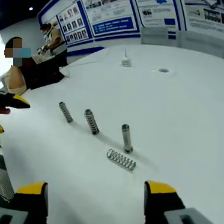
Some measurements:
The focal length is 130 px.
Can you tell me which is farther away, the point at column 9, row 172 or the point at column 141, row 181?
the point at column 9, row 172
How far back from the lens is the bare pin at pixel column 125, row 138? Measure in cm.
approximately 18.8 cm
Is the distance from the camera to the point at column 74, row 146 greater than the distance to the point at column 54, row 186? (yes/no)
yes
